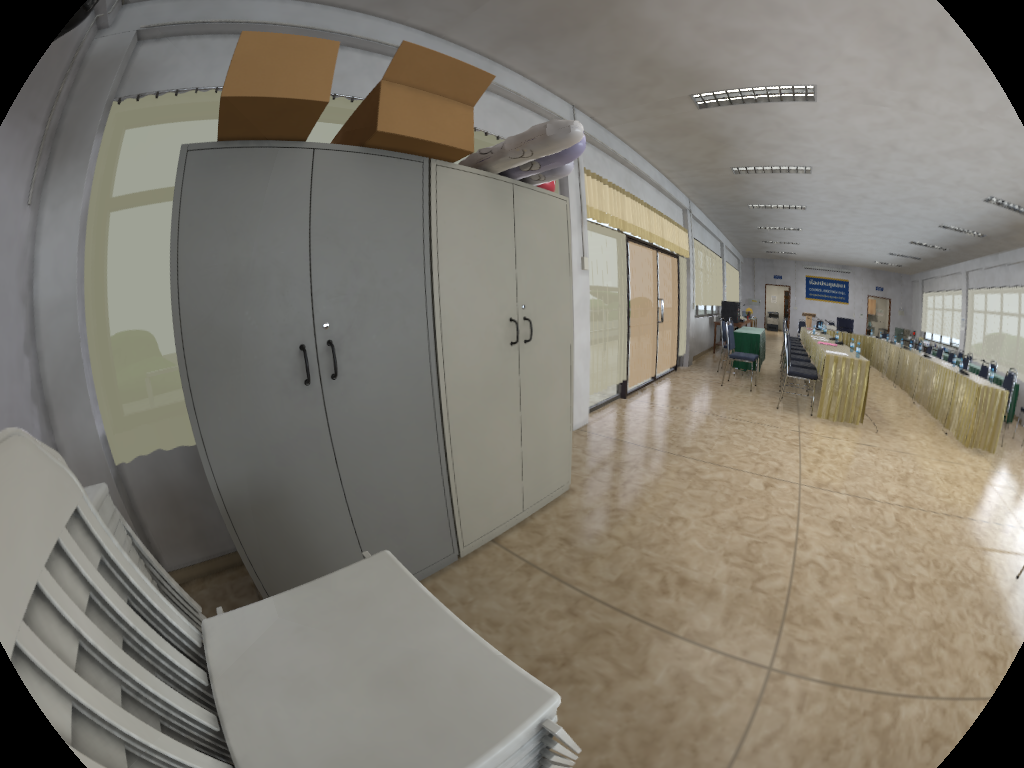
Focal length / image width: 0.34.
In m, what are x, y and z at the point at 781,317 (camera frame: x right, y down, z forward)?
(13.509, -3.333, 13.416)

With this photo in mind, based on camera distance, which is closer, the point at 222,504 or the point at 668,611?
the point at 222,504

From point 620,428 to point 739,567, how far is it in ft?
6.348

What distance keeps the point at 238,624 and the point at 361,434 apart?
828 millimetres

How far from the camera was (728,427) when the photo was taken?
2924mm

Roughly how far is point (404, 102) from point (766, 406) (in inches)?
175.88

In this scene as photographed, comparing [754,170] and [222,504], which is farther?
[754,170]

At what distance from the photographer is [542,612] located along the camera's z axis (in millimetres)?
1193

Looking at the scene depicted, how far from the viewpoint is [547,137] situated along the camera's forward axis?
1.029 meters

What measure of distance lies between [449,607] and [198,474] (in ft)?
4.379

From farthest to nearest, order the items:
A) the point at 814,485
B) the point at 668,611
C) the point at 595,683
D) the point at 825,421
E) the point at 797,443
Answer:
the point at 825,421
the point at 797,443
the point at 814,485
the point at 668,611
the point at 595,683

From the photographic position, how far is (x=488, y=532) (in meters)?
1.647

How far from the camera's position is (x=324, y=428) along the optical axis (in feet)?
3.298

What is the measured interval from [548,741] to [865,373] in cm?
433.7

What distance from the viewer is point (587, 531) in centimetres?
171.1

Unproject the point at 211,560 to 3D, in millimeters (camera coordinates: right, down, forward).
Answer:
(-1564, 918, 1142)

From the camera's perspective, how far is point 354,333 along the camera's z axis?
1.040 m

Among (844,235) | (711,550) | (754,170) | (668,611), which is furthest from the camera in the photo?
(844,235)

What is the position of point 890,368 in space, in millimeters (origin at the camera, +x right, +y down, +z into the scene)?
(7857, -322, 4035)

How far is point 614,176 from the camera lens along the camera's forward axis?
10.831 ft

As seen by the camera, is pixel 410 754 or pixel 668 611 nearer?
pixel 410 754

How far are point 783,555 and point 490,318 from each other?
189.5 centimetres

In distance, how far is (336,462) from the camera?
3.453 ft
